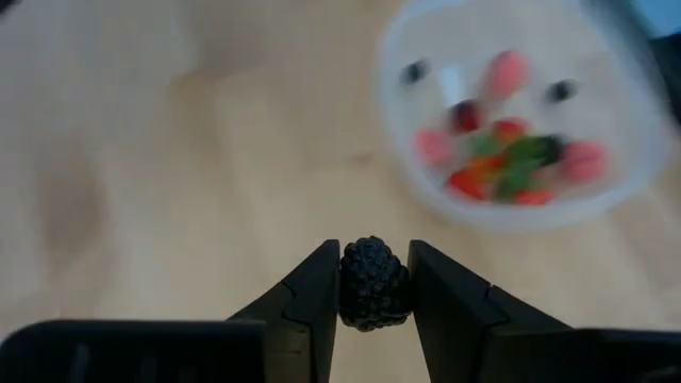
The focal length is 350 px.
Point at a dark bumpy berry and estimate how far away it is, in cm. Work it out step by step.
Pixel: (375, 297)
Endpoints: (375, 237), (375, 328)
Span in the image = 328 − 237 = 91 px
True span ≈ 2.6 cm
Distance = focal length × true span / span in the image = 350 × 2.6 / 91 = 10.0 cm
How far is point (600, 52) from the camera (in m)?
0.29
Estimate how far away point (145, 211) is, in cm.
23.0
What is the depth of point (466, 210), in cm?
23.8
